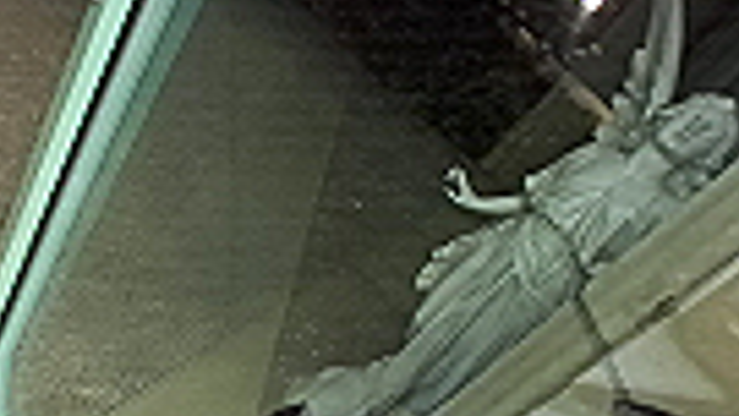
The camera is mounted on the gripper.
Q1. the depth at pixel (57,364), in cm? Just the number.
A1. 101.0

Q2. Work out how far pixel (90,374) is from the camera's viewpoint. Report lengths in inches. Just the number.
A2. 40.2

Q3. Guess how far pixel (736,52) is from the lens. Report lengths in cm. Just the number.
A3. 18.0

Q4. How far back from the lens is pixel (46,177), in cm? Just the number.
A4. 92.9

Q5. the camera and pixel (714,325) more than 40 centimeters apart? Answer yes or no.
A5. No

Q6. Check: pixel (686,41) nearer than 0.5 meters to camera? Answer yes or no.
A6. Yes

